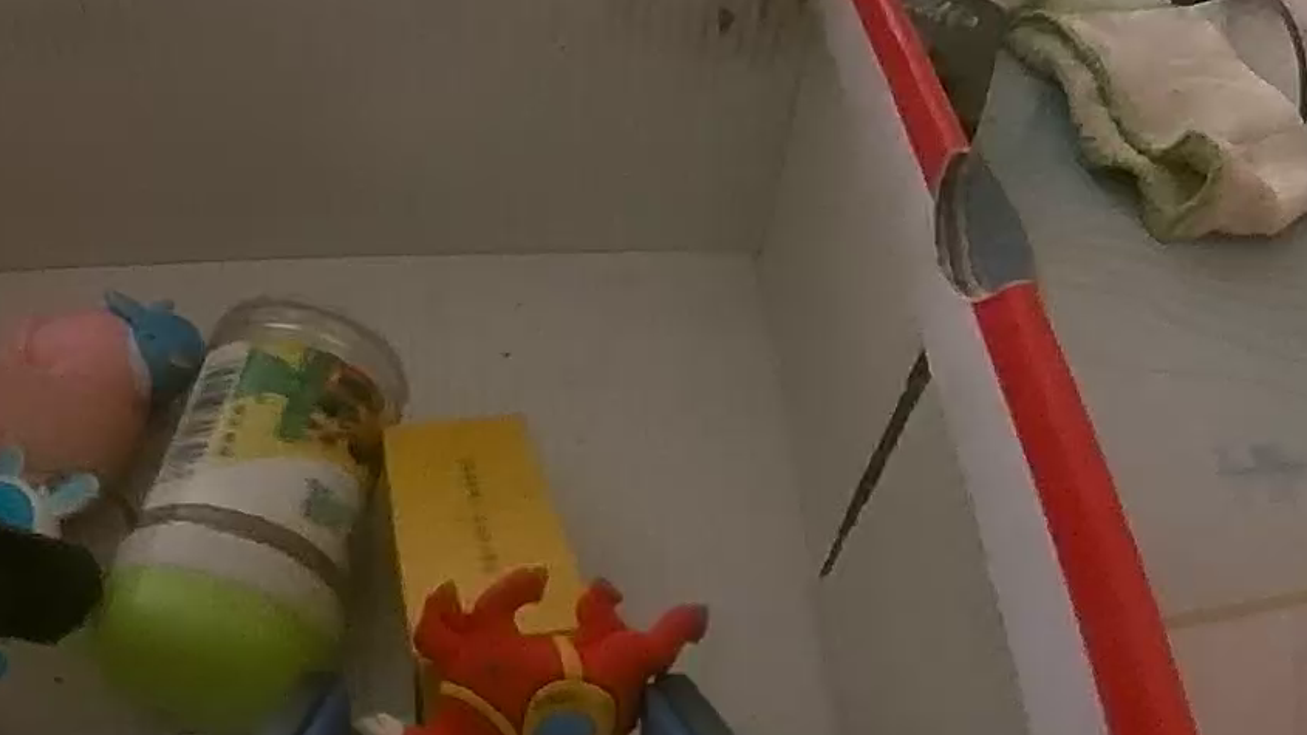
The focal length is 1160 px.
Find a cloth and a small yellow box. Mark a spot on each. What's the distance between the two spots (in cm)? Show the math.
Cloth: pixel (1163, 104), depth ~ 33.0 cm
Small yellow box: pixel (467, 502), depth ~ 20.2 cm
Offset across the image ~ 25.8 cm
Depth offset = 33.0 - 20.2 = 12.8 cm
Straight-line distance = sqrt(offset across the image**2 + depth offset**2) = sqrt(25.8**2 + 12.8**2) = 28.8 cm
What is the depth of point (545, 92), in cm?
25.9
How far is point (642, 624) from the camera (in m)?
0.236
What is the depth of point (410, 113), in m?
0.263
